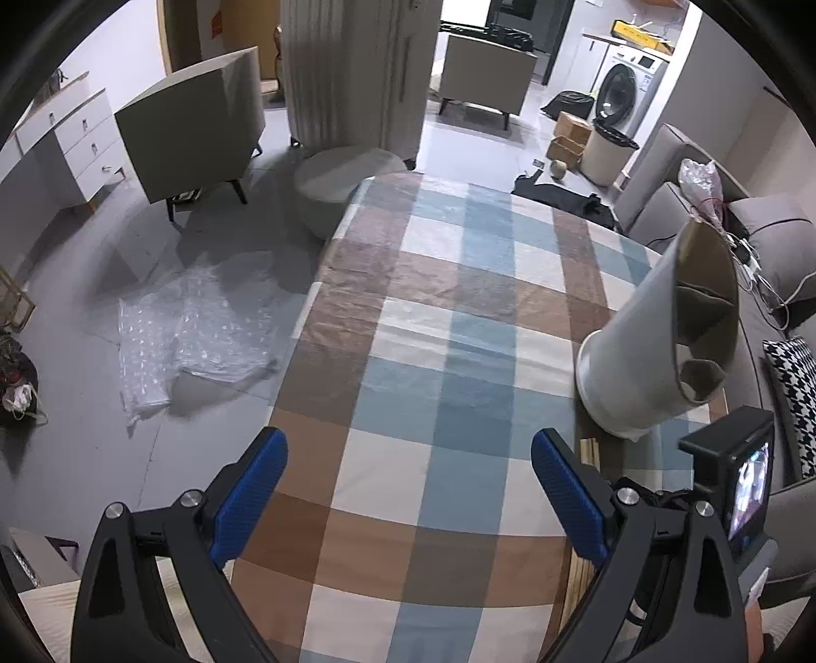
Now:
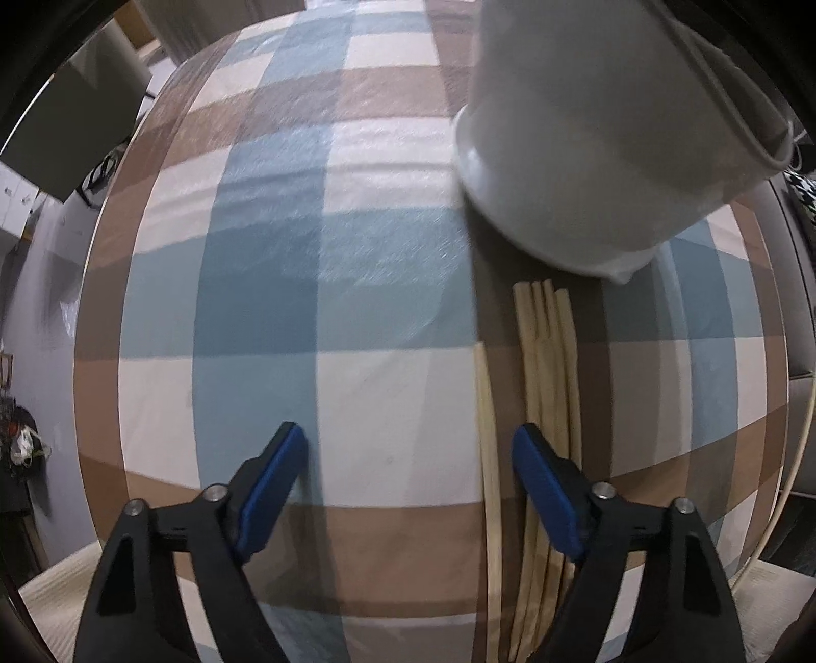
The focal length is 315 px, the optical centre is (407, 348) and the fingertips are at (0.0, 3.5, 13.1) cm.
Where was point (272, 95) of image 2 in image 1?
[472, 278]
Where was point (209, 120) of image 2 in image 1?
[424, 272]
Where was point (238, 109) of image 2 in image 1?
[449, 277]
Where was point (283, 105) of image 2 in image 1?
[482, 292]
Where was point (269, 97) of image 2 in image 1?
[470, 279]
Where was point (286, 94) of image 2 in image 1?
[482, 282]
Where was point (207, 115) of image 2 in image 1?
[421, 264]
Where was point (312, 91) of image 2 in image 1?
[500, 290]
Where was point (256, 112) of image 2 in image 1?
[464, 289]
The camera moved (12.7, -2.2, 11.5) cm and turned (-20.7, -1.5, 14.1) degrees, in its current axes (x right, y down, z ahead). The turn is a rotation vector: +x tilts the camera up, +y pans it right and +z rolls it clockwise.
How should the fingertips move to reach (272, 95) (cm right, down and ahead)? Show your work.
Same point in image 1: (472, 278)
Lens distortion: too large to triangulate
Estimated depth ≈ 13.8 cm
Right of the camera ≈ -8.6 cm
Down from the camera ≈ -16.1 cm
From the fingertips = (right, down, depth) - fingertips = (-8.6, -16.1, 13.8) - (0.0, 3.5, 13.1) = (-8.6, -19.6, 0.7) cm
Between the fingers? no
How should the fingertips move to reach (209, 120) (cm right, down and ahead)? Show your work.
Same point in image 1: (424, 272)
Lens distortion: too large to triangulate
Estimated depth ≈ 13.7 cm
Right of the camera ≈ -13.3 cm
Down from the camera ≈ -15.3 cm
From the fingertips = (right, down, depth) - fingertips = (-13.3, -15.3, 13.7) - (0.0, 3.5, 13.1) = (-13.3, -18.8, 0.6) cm
Between the fingers? no
